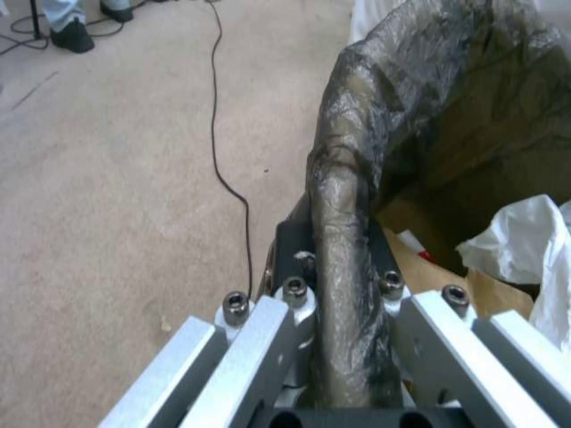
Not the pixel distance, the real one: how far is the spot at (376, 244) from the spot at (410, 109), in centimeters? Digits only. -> 6.3
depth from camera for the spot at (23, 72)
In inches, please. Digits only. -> 43.8
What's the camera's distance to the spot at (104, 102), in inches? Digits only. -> 39.1
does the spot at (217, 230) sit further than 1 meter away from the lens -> No.
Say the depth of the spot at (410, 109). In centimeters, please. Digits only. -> 15.0
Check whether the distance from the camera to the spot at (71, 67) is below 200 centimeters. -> Yes.
